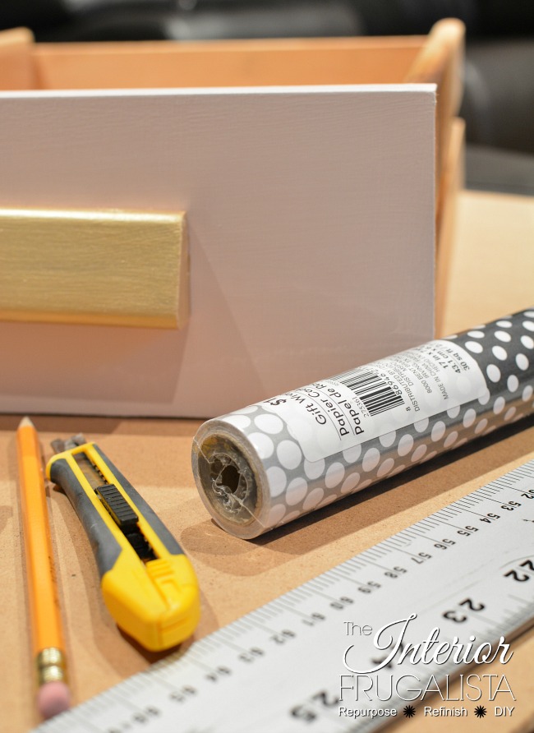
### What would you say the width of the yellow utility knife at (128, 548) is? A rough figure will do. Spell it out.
three centimetres

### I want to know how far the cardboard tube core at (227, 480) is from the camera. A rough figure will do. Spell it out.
forty-eight centimetres

